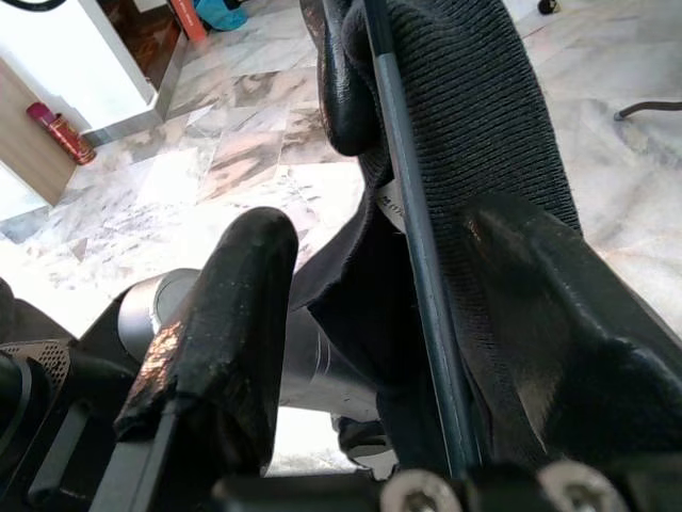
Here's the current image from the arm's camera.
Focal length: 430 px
Prompt: depth of the surface at 513,264
Report lengths in cm. No need to be exact.
Response: 7 cm.

Prompt: depth of the surface at 658,288
Report lengths in cm. No need to be exact.
Response: 88 cm.

Prompt: depth of the surface at 253,268
Report lengths in cm. No need to be exact.
Response: 7 cm.

Prompt: depth of the surface at 634,156
Report lengths in cm. No need to be exact.
Response: 107 cm.

Prompt: depth of the surface at 317,390
Report lengths in cm. No need to be exact.
Response: 37 cm.

Prompt: depth of the surface at 148,367
Report lengths in cm. No need to be exact.
Response: 6 cm.

Prompt: What's the distance to the surface at 659,161 from the camera position? Report lengths in cm. No need to be exact.
Response: 104 cm.

